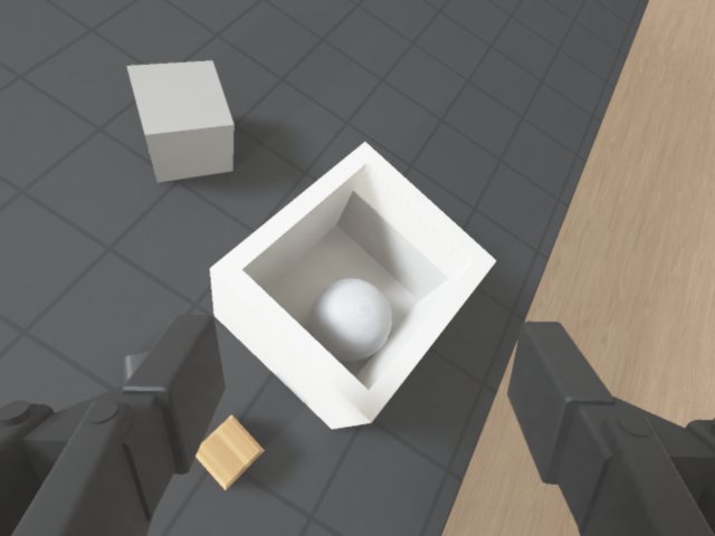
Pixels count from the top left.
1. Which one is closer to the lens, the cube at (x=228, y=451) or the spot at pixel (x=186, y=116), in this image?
The cube at (x=228, y=451).
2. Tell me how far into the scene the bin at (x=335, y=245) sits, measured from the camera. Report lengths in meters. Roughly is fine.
Around 0.25 m.
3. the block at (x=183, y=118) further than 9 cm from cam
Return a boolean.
True
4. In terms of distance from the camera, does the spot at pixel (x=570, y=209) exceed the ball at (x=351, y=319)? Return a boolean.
True
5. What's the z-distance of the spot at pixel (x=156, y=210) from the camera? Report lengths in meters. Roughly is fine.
Around 0.23 m.
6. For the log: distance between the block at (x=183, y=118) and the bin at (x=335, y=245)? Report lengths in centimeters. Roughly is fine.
Around 10 cm.
